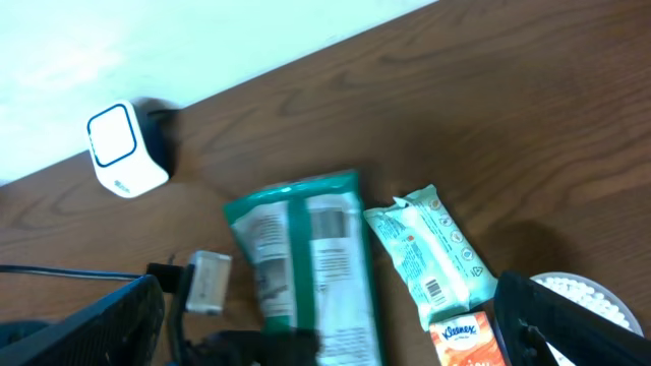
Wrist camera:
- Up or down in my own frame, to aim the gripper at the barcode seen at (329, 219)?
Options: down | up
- down
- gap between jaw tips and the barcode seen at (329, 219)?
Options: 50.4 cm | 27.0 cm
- 27.0 cm
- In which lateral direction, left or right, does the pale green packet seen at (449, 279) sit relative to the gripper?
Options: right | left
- right
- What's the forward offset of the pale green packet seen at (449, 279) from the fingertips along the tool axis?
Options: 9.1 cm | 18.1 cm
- 18.1 cm
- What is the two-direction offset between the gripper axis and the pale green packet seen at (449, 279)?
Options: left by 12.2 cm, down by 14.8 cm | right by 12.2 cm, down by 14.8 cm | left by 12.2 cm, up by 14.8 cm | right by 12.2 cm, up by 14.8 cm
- right by 12.2 cm, down by 14.8 cm
